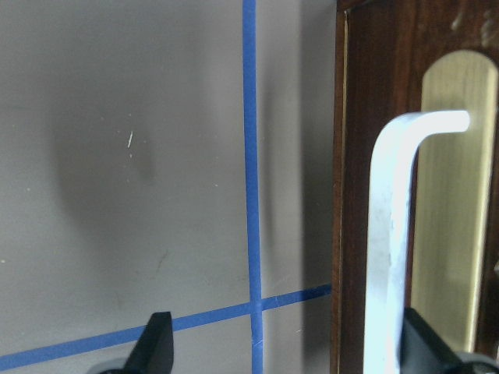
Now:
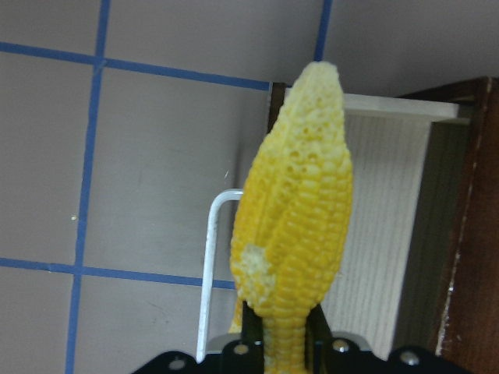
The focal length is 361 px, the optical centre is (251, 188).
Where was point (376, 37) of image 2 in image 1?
out of view
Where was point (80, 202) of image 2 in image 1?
out of view
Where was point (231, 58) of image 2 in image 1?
out of view
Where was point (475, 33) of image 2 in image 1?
out of view
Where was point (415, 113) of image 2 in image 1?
out of view
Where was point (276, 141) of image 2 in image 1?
out of view
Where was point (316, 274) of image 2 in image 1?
moved
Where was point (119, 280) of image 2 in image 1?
out of view
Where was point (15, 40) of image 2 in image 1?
out of view
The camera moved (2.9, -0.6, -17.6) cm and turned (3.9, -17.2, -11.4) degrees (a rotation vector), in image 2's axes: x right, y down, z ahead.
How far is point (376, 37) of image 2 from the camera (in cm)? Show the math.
Same point in image 1: out of view, so can't triangulate
Estimated depth: about 41.5 cm
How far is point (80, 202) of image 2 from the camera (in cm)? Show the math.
Same point in image 1: out of view, so can't triangulate
Estimated depth: about 41.6 cm
